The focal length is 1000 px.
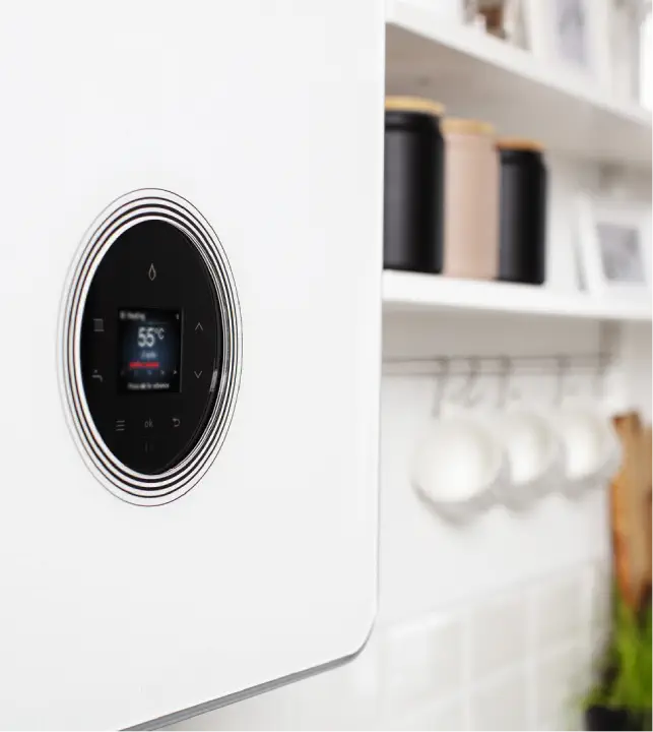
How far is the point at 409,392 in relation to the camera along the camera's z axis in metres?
1.31

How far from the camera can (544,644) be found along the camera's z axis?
5.09 feet

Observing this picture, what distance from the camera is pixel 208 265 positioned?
1.82ft

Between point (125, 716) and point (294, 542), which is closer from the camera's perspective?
point (125, 716)

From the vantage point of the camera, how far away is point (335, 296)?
2.08 feet

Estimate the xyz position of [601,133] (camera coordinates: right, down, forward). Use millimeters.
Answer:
(378, -318, 1371)

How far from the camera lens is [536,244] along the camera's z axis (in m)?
1.22

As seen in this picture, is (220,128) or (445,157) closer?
(220,128)

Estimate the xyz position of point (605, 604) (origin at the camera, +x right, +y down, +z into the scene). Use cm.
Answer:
(47, 40, 169)

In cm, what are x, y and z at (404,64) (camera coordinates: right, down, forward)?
(8, -31, 104)

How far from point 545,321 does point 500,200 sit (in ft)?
1.24

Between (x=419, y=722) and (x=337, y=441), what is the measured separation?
813 millimetres

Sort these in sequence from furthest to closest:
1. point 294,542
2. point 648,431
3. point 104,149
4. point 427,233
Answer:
point 648,431 > point 427,233 > point 294,542 > point 104,149

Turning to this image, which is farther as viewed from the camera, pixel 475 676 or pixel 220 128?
pixel 475 676

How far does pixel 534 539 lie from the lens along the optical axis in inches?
60.1

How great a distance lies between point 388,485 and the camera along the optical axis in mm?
1253

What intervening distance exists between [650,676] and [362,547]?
3.50ft

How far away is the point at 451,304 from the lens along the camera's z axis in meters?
1.00

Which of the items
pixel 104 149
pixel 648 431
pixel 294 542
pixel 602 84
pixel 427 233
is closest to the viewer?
pixel 104 149

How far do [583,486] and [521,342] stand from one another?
0.24 meters

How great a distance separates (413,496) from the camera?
129 cm

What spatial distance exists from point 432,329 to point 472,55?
43 cm

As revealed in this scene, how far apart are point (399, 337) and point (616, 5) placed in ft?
2.65
